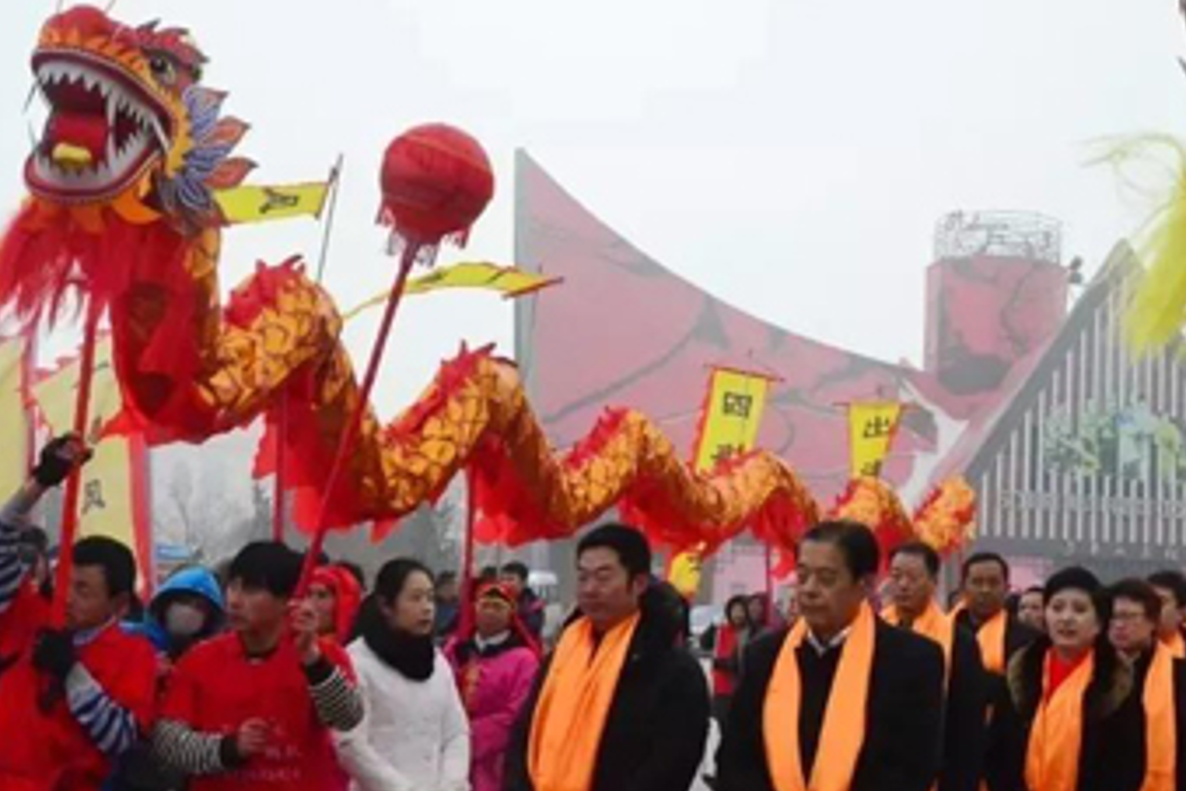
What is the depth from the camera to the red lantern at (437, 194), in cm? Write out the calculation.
Edge pixels: (436, 122), (436, 249)
Real size across the line of sight ~ 28.5 cm
Size in pixels = 249 - 122 = 127 px
Focal length ~ 1590 px
Distance = focal length * real size / size in pixels = 1590 * 28.5 / 127 = 356.8 cm
